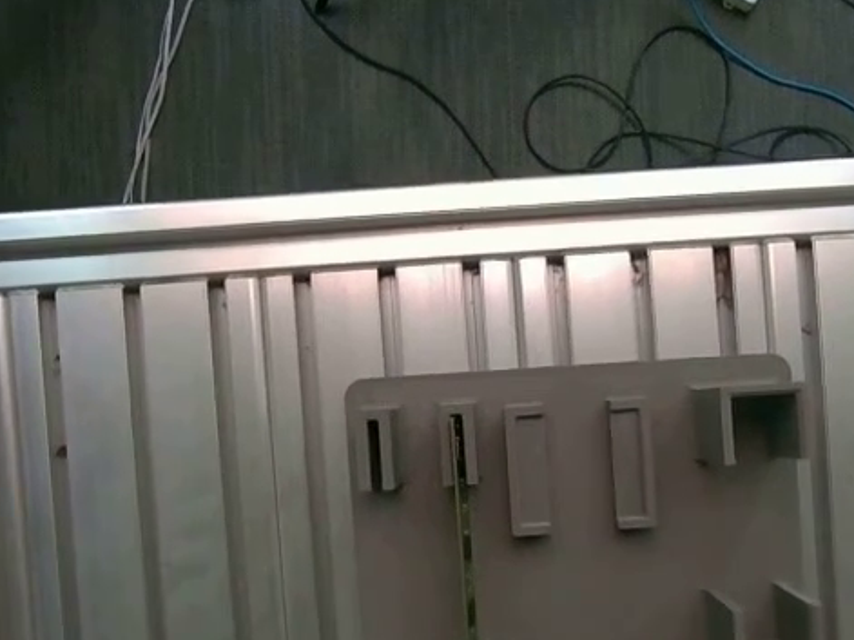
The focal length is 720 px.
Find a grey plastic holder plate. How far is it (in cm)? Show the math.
Pixel: (637, 517)
Edge pixels: (364, 612), (800, 583)
Size in pixels = sqrt((800 - 364)^2 + (612 - 583)^2) = 437 px
Physical size: about 20.3 cm
Depth = focal length * physical size / size in pixels = 720 * 20.3 / 437 = 33.4 cm
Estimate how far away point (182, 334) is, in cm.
33.4
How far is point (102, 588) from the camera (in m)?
0.333
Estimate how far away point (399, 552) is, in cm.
33.0
